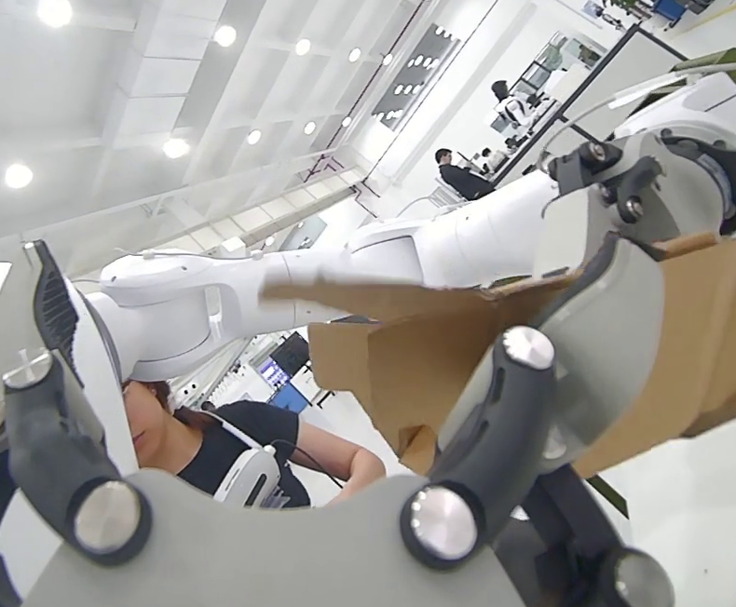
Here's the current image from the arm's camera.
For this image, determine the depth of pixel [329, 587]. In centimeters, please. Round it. Around 6 centimeters.
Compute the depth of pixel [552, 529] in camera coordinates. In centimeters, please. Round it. It's about 9 centimeters away.
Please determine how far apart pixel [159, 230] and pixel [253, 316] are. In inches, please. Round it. Close to 214 inches.
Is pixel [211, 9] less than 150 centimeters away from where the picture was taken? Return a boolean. false
